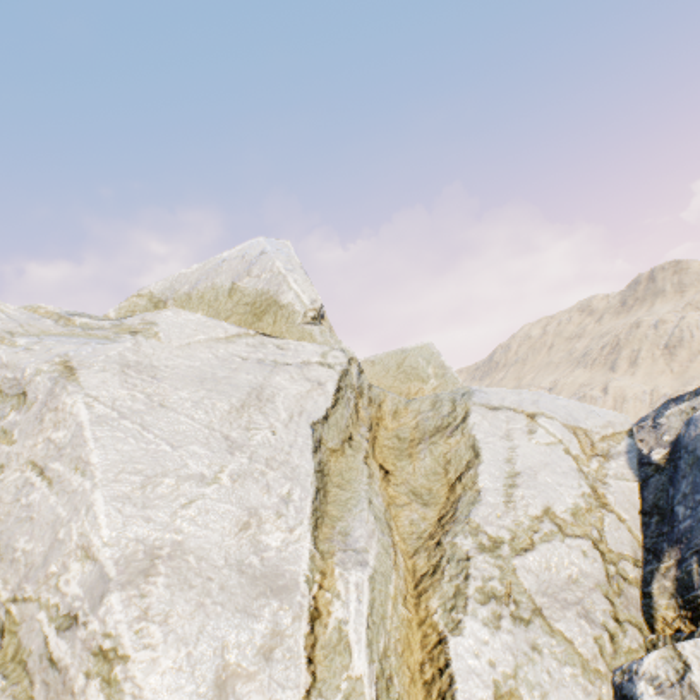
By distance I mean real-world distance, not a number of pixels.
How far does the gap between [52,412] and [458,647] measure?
5.55 metres

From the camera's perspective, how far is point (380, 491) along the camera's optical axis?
7.90 m

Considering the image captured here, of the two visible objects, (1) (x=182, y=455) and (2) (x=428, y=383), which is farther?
(2) (x=428, y=383)

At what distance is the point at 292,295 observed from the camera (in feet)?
34.3

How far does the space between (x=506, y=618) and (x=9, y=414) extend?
6.82 m

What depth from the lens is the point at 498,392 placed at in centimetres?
985

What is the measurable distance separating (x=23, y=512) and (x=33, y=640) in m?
1.51

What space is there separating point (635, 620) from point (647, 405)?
238 ft

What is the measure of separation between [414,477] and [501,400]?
2.23 metres

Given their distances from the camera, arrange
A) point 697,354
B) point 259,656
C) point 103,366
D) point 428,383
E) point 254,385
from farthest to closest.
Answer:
point 697,354, point 428,383, point 254,385, point 103,366, point 259,656

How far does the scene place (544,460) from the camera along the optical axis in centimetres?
866

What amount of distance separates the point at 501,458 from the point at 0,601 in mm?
6685

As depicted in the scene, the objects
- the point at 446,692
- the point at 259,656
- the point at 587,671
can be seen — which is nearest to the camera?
the point at 259,656

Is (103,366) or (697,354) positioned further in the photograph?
(697,354)

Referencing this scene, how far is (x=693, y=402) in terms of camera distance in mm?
9377

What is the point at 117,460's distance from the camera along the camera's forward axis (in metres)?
6.11

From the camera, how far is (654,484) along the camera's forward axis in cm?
860

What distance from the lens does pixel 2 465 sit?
668cm

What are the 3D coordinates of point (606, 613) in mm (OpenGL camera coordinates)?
(3291, -3401, -6763)

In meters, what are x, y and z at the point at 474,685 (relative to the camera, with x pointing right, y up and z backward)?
(1.30, -3.51, -5.43)

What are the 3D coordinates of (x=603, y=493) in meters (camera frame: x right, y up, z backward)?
(3.98, -2.29, -8.45)

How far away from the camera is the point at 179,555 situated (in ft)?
17.6

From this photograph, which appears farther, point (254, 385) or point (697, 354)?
point (697, 354)
